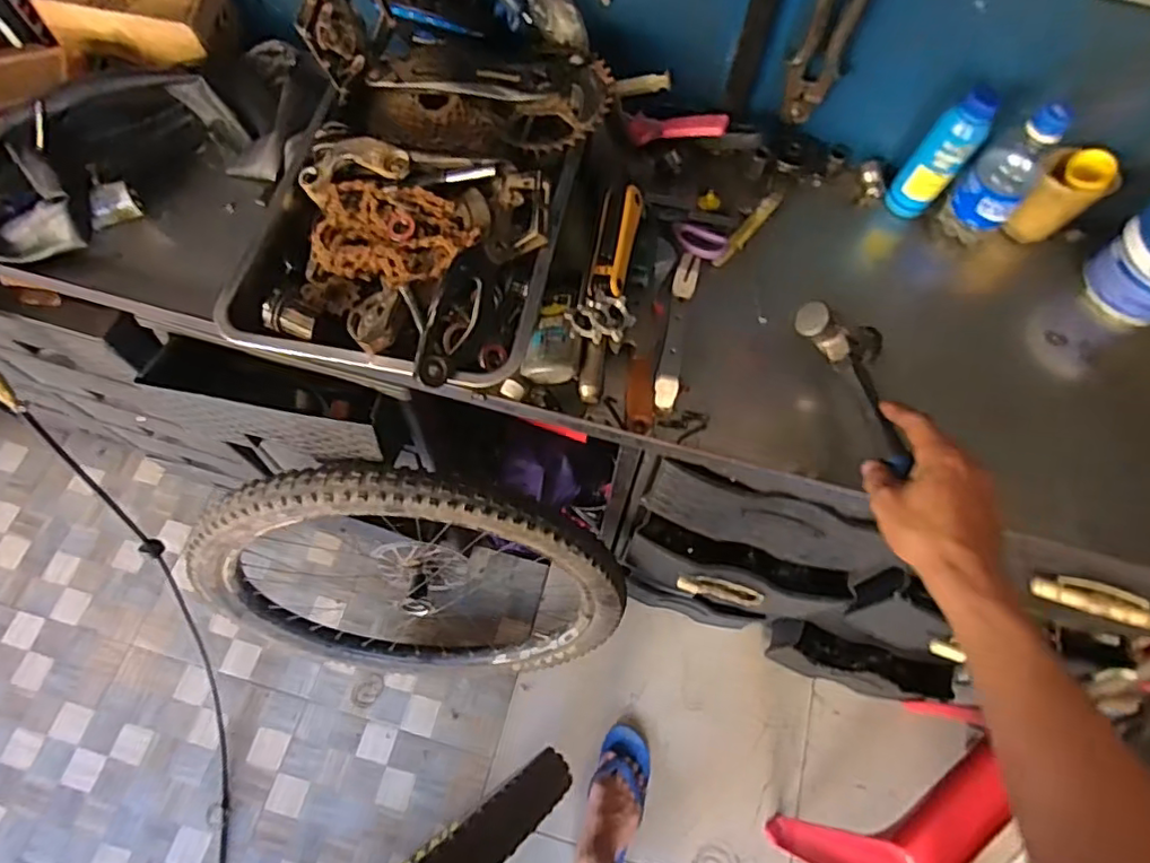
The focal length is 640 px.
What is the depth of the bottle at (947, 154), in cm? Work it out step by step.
Edge pixels: (991, 93), (891, 213)
Real span ≈ 17.1 cm
Span in pixels = √((991 − 891)² + (213 − 93)²) = 156 px
Distance = focal length × real span ÷ span in pixels = 640 × 17.1 ÷ 156 = 70.2 cm
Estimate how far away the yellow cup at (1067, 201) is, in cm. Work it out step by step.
Edge pixels: (1002, 231), (1111, 151)
Real span ≈ 14.9 cm
Span in pixels = √((1111 − 1002)² + (231 − 151)²) = 135 px
Distance = focal length × real span ÷ span in pixels = 640 × 14.9 ÷ 135 = 70.6 cm
